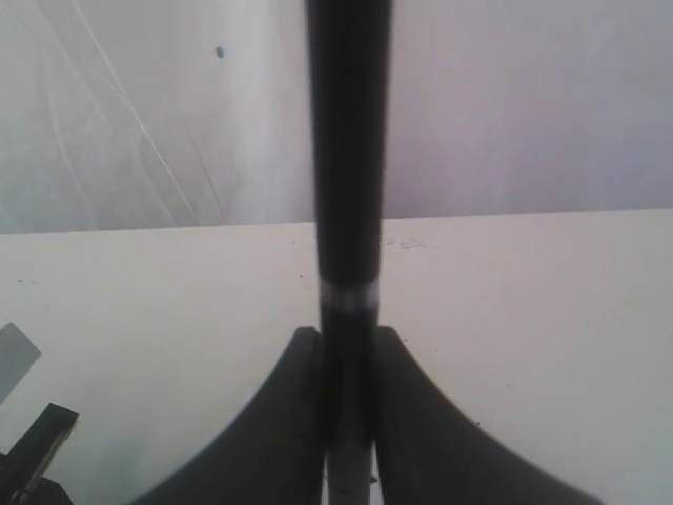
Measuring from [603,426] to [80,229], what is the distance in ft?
2.48

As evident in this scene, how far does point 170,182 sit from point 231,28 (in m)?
0.24

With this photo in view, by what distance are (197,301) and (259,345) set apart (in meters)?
0.09

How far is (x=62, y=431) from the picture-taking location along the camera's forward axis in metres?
0.32

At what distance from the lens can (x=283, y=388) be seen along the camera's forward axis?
9.0 cm

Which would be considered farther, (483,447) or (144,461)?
(144,461)

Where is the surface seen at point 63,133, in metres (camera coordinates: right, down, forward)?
(-0.350, -0.125, 0.674)

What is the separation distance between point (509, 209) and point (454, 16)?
0.671 ft

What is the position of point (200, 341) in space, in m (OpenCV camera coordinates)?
(-0.108, 0.088, 0.414)

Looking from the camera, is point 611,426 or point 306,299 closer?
point 611,426

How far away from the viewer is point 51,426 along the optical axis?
0.32 meters

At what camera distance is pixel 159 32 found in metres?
0.54

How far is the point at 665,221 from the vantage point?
1.300ft

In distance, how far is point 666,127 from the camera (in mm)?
441

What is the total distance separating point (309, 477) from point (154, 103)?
584 millimetres

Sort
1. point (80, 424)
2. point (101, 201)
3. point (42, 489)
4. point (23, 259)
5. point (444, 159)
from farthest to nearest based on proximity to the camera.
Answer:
point (101, 201), point (23, 259), point (444, 159), point (80, 424), point (42, 489)

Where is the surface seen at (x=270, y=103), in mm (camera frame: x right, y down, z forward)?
(-67, -132, 540)

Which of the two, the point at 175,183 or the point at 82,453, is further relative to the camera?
the point at 175,183

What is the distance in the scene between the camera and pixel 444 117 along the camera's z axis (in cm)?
49.2

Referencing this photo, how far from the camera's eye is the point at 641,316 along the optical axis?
0.34 metres

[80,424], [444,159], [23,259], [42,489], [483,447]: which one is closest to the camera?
[483,447]

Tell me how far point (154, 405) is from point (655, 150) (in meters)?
0.46

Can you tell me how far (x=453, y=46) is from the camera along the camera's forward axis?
1.466 feet
